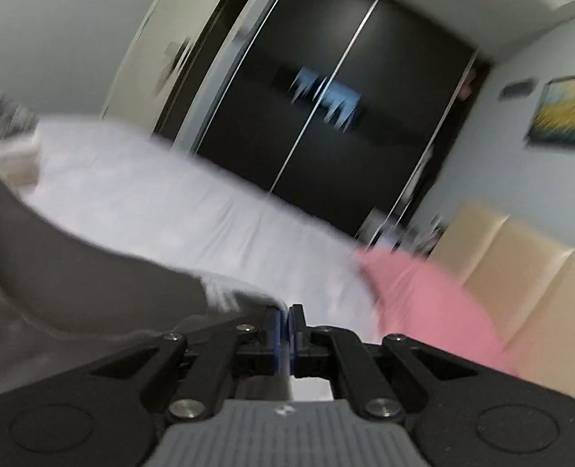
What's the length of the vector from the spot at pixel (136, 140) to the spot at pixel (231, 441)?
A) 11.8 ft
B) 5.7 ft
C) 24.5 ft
B) 5.7 ft
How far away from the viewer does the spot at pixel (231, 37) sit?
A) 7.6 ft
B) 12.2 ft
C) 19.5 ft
A) 7.6 ft
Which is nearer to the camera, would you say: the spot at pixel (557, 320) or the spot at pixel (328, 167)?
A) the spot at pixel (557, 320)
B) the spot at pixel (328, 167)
A) the spot at pixel (557, 320)
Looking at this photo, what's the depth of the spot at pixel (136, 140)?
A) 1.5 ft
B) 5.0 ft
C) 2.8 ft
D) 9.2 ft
B) 5.0 ft
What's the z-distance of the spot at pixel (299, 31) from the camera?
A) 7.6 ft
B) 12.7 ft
A) 7.6 ft
